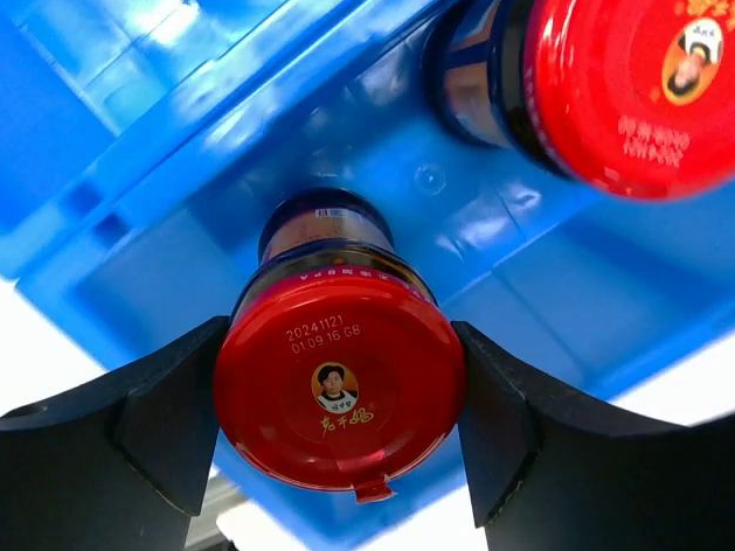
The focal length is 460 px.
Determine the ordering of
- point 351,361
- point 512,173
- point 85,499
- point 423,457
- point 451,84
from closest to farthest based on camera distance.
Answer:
1. point 85,499
2. point 423,457
3. point 351,361
4. point 451,84
5. point 512,173

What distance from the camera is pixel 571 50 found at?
0.092 m

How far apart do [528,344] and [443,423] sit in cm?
14.0

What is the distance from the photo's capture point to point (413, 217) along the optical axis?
0.243 meters

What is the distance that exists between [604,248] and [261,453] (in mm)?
180

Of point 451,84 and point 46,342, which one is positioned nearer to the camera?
point 451,84

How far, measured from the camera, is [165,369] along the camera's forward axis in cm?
8.7

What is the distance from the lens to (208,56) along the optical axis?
0.678 ft

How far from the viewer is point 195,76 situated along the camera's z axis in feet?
0.372

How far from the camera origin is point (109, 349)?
0.454 feet

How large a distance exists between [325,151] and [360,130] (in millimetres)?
20

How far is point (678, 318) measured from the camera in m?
0.160

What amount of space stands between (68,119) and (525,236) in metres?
0.225

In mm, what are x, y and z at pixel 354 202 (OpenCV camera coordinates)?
(-6, -33, 205)

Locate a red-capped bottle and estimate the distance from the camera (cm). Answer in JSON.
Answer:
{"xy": [337, 372], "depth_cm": 10.6}

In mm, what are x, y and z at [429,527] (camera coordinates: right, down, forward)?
(11, 43, 77)

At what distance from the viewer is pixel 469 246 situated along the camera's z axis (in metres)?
0.251

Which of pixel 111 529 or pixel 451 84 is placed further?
pixel 451 84
